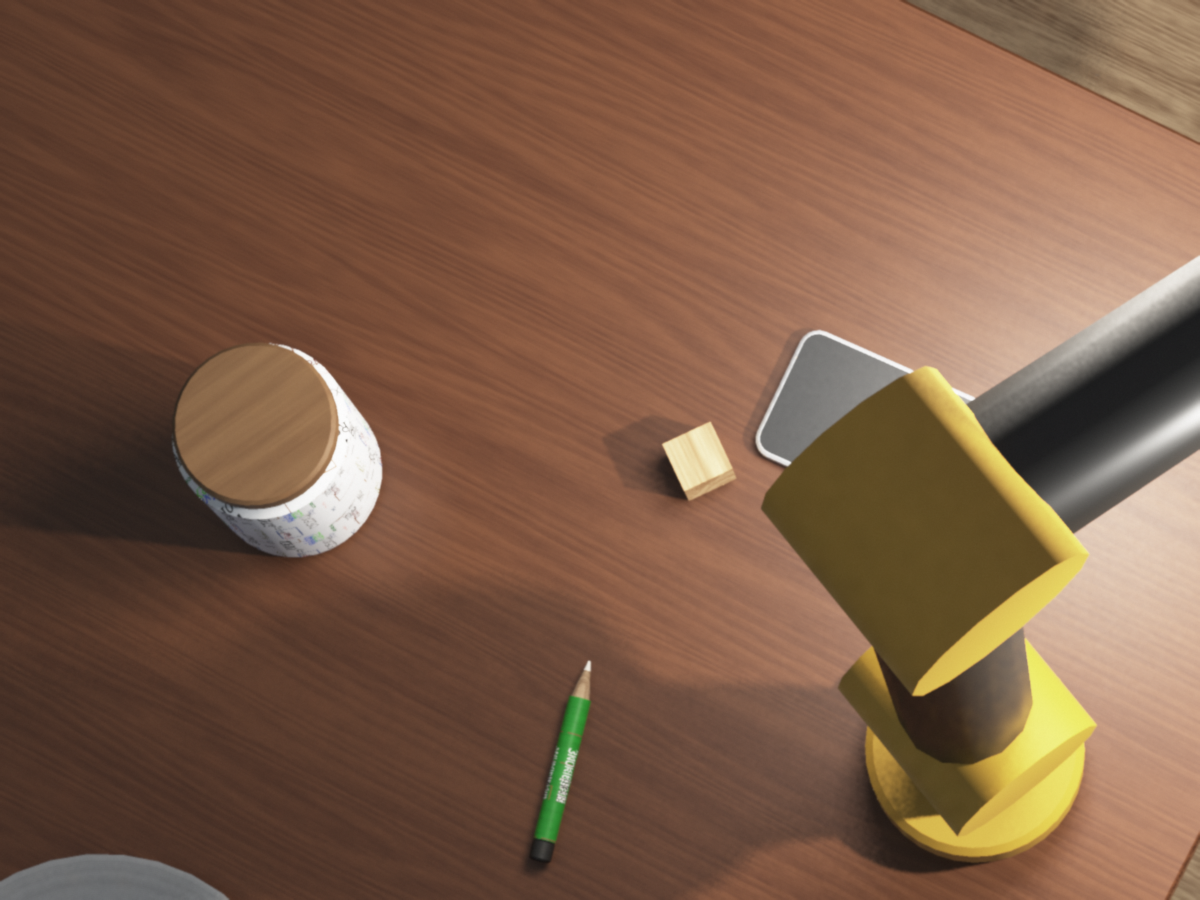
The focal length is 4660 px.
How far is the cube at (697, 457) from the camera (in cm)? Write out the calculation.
Real size ~ 3.2 cm
Edges: (686, 433), (712, 489)
Apparent size = sqrt((712 - 686)**2 + (489 - 433)**2) = 62 px
Depth = focal length * real size / apparent size = 4660 * 3.2 / 62 = 240.5 cm
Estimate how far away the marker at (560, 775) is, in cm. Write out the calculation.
Real size ~ 10.6 cm
Edges: (539, 861), (589, 661)
Apparent size = sqrt((589 - 539)**2 + (861 - 661)**2) = 206 px
Depth = focal length * real size / apparent size = 4660 * 10.6 / 206 = 239.8 cm
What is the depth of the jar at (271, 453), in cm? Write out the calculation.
Real size ~ 8.8 cm
Edges: (214, 511), (338, 387)
Apparent size = sqrt((338 - 214)**2 + (511 - 387)**2) = 175 px
Depth = focal length * real size / apparent size = 4660 * 8.8 / 175 = 234.3 cm
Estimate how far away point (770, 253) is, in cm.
244.6
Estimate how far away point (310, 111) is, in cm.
248.7
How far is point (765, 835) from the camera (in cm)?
238.6
